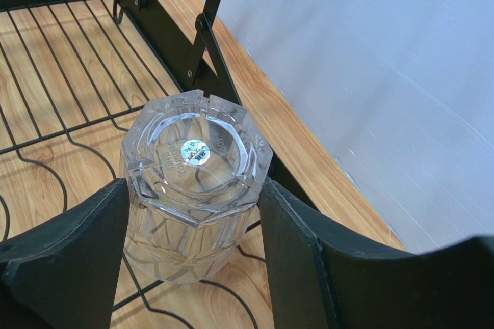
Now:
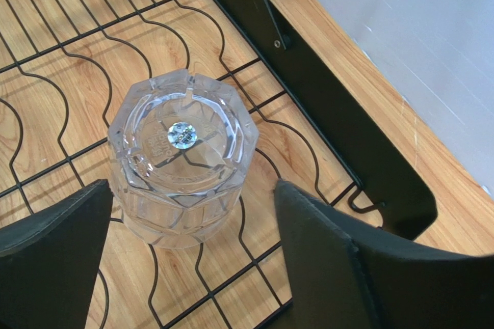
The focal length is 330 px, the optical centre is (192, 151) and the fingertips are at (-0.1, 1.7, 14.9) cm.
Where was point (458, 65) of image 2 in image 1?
[446, 203]
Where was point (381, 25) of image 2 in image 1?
[364, 151]
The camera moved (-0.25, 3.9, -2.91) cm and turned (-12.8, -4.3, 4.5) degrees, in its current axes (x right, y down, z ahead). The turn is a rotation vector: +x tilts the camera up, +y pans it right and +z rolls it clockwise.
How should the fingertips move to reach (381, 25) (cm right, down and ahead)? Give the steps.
In image 1: (364, 151)
Lens distortion: small, but there's too little parallax to triangulate reliably
Estimated depth ≈ 29.3 cm
Right of the camera ≈ 17.0 cm
Down from the camera ≈ -11.3 cm
From the fingertips = (right, down, depth) − fingertips = (17.0, -11.3, 29.3) − (-0.1, 1.7, 14.9) = (17.1, -13.0, 14.4) cm
Between the fingers? no
